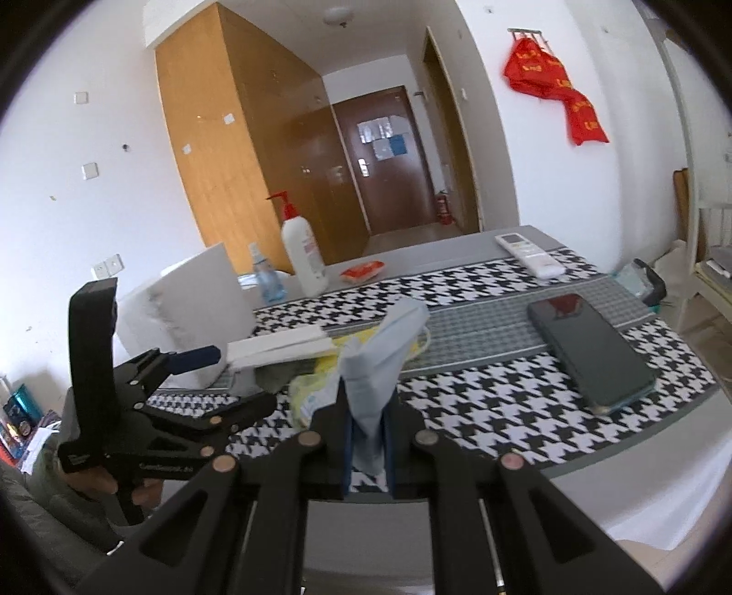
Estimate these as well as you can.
Say which is nearer to the lens: point 148,340 or the houndstooth table at 481,403.
Answer:
The houndstooth table at 481,403.
What's the distance from my viewpoint to point 392,182?
Answer:
341.8 cm.
Compute the depth of point 366,236 in camera coordinates.
Answer:
353.5 cm.
Please give distance of point 362,492 from the houndstooth table at 481,403.
Answer:
11.0 cm.
How much further from the lens than point 362,492 is point 605,329?
Answer:
3.0 cm.
What distance is point 195,121 from the camera at?
Answer:
112.7 cm.
From the viewpoint of this shot, is point 187,252 under 300 cm away? Reply YES or NO.
Answer:
YES.
What is the true 3D distance from point 148,340 to point 195,121?
Answer:
158.9 cm.
